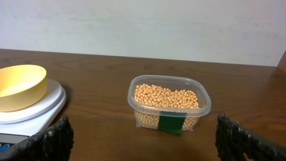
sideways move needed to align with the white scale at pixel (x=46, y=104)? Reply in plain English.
The arm's lateral step to align the jaws with the white scale at pixel (x=46, y=104) is 196 mm left.
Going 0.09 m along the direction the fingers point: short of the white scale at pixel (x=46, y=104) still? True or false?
True.
